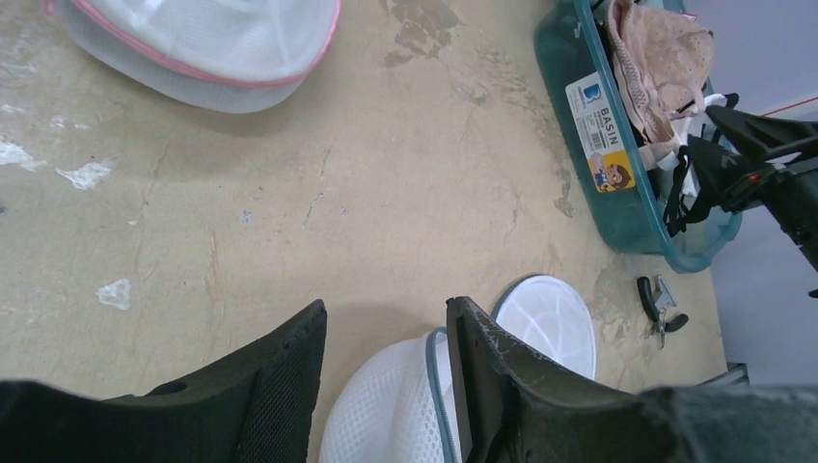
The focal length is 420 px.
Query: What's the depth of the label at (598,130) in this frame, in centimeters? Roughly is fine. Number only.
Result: 44
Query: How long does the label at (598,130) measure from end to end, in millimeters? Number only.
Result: 125
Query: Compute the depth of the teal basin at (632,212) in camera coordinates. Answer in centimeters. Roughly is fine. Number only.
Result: 44
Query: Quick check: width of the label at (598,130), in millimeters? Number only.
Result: 40
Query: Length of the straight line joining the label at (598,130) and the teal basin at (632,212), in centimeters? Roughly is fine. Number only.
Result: 10
